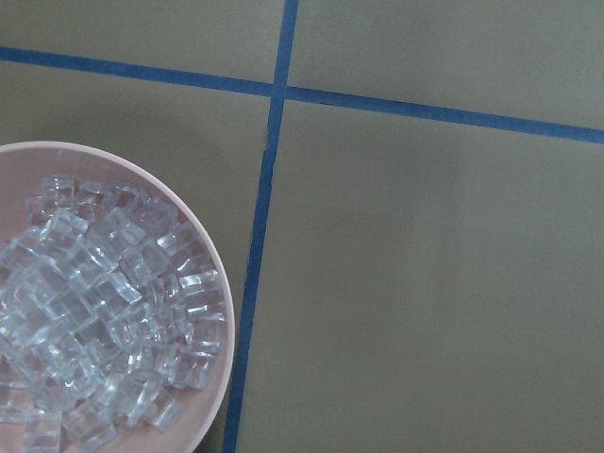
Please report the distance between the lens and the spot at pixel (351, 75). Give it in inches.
Looks like 12.9 in.
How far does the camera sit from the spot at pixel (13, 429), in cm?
27.0 cm.
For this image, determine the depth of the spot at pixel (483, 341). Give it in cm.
Its depth is about 32.9 cm.
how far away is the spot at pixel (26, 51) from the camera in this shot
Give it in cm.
It's roughly 32.4 cm from the lens.
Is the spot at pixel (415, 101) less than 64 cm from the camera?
Yes
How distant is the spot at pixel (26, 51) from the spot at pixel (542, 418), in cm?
Around 47.6 cm, point to point.
